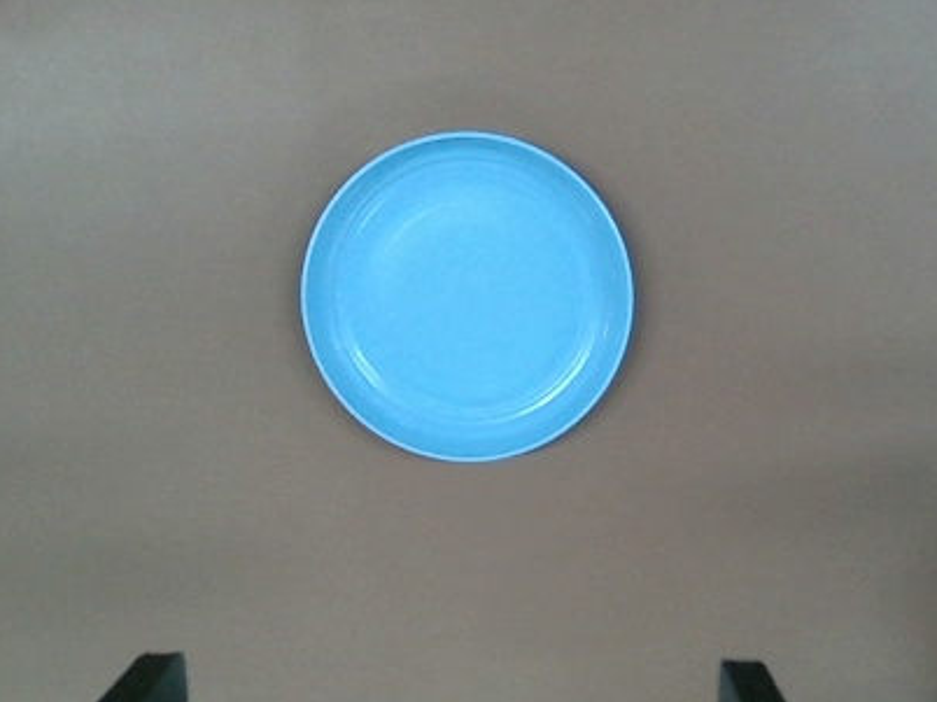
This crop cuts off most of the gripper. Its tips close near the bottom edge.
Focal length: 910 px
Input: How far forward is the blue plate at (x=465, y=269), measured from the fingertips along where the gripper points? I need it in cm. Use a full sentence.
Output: Along the tool axis, the blue plate at (x=465, y=269) sits beyond the tool tip by 40.5 cm.
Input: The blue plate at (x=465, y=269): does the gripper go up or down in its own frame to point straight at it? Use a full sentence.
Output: In the end effector's frame, pointing straight at the blue plate at (x=465, y=269) requires the gripper to move up.
